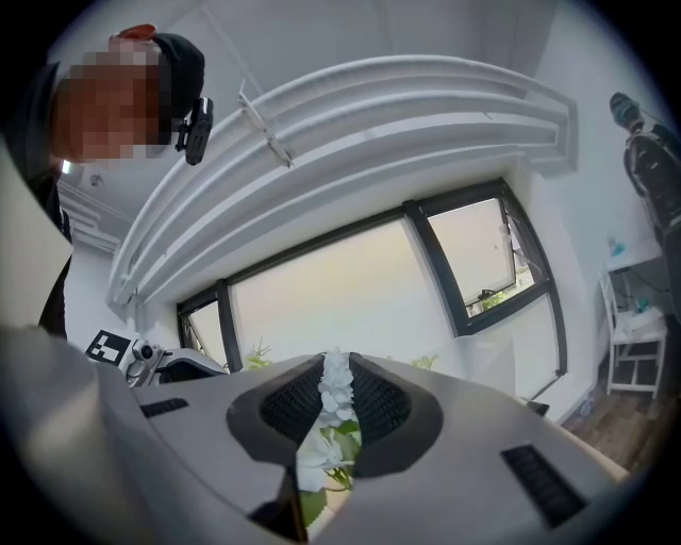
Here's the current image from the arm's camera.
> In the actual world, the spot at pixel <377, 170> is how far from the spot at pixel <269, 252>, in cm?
Best guess: 87.8 centimeters.
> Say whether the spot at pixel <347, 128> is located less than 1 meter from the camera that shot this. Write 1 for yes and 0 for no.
1
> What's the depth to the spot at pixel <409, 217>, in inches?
About 37.7 inches.
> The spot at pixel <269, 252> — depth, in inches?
Depth: 43.2 inches.
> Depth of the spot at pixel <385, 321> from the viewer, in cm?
Estimated at 94.6 centimeters.
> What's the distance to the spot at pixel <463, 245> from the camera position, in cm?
96.0 centimeters, roughly.
